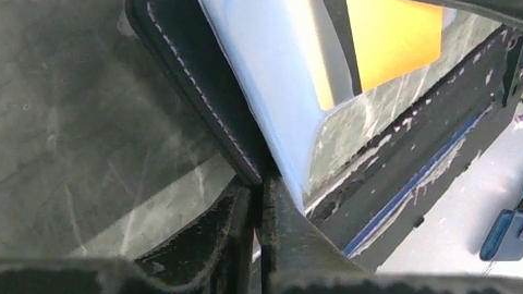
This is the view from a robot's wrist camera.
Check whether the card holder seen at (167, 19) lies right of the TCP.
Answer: no
